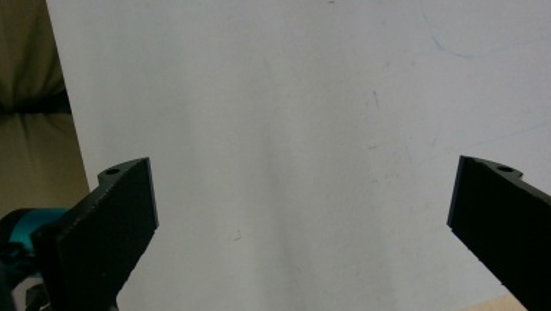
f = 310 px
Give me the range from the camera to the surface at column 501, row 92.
265 millimetres
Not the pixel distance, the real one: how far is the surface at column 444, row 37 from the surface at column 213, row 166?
221 millimetres
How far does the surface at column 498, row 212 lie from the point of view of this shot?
81 millimetres
